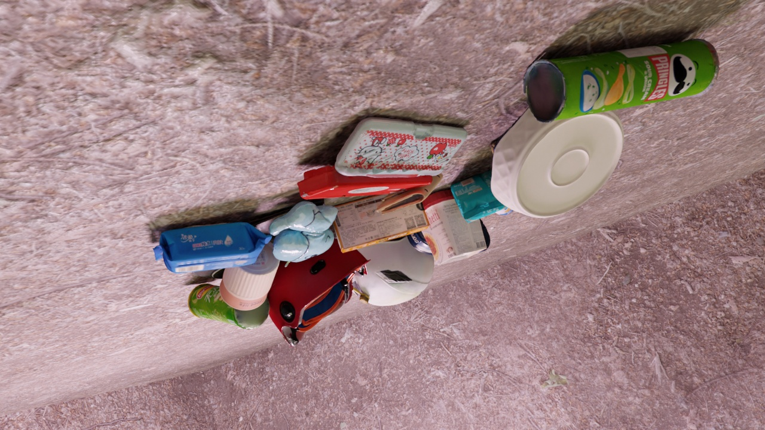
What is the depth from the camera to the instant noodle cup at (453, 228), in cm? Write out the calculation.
Opposite edges: (436, 192), (465, 258)
Physical size across the view ~ 13.9 cm
Size in the image = sqrt((465 - 436)**2 + (258 - 192)**2) = 72 px
Focal length ~ 550 px
Distance = focal length * physical size / size in the image = 550 * 13.9 / 72 = 106.2 cm
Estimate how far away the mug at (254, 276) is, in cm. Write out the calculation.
Opposite edges: (221, 296), (279, 261)
Physical size across the view ~ 11.5 cm
Size in the image = sqrt((279 - 221)**2 + (296 - 261)**2) = 68 px
Distance = focal length * physical size / size in the image = 550 * 11.5 / 68 = 93.0 cm
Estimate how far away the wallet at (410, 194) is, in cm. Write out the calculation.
Opposite edges: (375, 210), (438, 184)
Physical size across the view ~ 10.5 cm
Size in the image = sqrt((438 - 375)**2 + (210 - 184)**2) = 68 px
Distance = focal length * physical size / size in the image = 550 * 10.5 / 68 = 84.9 cm
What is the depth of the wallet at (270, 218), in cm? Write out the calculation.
Opposite edges: (261, 232), (321, 200)
Physical size across the view ~ 10.6 cm
Size in the image = sqrt((321 - 261)**2 + (232 - 200)**2) = 68 px
Distance = focal length * physical size / size in the image = 550 * 10.6 / 68 = 85.7 cm
